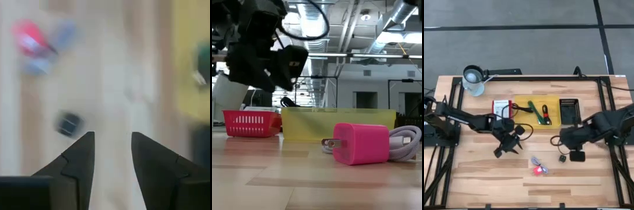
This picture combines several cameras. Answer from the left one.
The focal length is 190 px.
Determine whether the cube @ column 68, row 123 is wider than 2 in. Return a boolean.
false
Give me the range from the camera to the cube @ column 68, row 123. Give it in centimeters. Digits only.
26.6
